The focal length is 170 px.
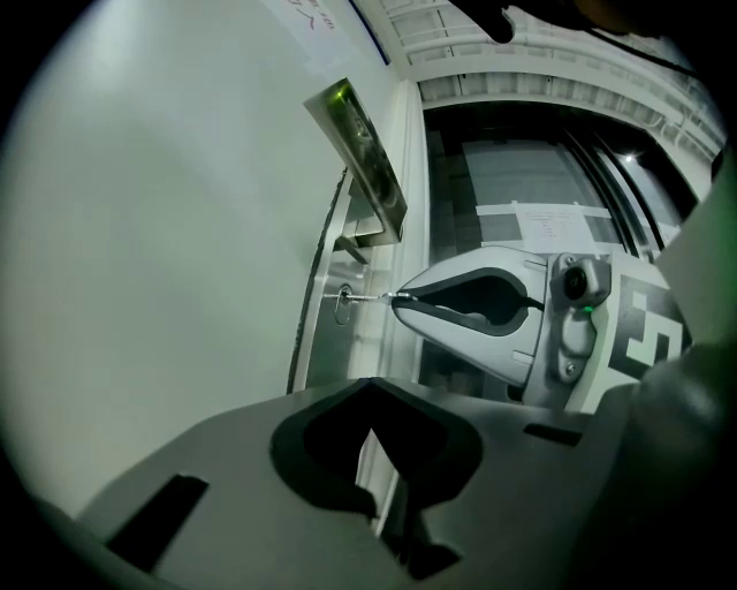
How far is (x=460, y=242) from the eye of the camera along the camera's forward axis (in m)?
0.586

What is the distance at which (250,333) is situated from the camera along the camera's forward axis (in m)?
0.091

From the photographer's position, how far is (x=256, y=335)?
94mm

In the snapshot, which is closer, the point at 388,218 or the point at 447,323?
the point at 447,323

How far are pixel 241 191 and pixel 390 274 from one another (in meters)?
0.167

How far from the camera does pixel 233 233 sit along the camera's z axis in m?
0.080

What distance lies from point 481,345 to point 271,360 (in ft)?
0.438

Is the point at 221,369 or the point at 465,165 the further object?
the point at 465,165

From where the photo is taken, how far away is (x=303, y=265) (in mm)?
129

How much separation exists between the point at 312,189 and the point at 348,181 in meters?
0.050

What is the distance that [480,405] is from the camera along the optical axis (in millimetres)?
57

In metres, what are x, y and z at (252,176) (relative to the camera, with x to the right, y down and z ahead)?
(-0.072, -0.074, 0.085)

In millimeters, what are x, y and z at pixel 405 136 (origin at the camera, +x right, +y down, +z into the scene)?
(84, -344, 296)

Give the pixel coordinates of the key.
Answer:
[366,299]

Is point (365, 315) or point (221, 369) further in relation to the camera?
point (365, 315)

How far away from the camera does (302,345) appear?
122mm

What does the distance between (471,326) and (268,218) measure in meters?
0.147

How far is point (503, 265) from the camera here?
10.2 cm
